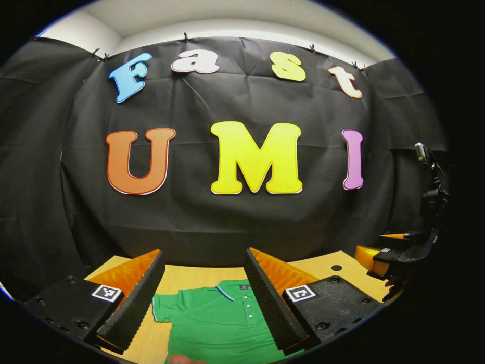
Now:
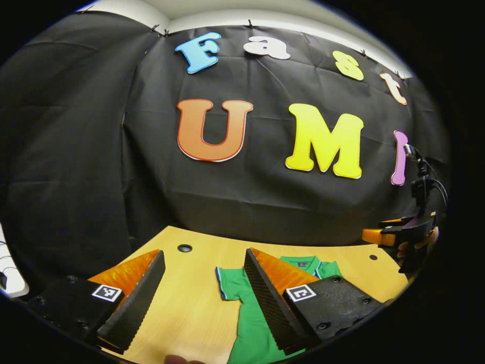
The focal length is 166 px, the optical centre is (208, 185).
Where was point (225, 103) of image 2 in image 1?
[148, 133]
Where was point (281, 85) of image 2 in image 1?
[204, 104]
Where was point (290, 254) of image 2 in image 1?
[233, 277]
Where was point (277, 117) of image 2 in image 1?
[200, 140]
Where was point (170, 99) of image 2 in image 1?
[100, 132]
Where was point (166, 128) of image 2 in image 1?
[97, 163]
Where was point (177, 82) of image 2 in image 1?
[106, 113]
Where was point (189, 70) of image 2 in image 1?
[118, 99]
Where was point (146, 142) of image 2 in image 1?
[81, 177]
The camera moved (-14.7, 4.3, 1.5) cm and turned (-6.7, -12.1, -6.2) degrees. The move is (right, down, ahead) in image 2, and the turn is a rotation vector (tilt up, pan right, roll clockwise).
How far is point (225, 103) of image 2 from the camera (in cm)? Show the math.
In image 1: (148, 133)
Lens distortion: too large to triangulate
Estimated depth: about 58.8 cm
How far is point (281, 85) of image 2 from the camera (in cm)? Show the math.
In image 1: (204, 104)
Lens distortion: too large to triangulate
Estimated depth: about 50.9 cm
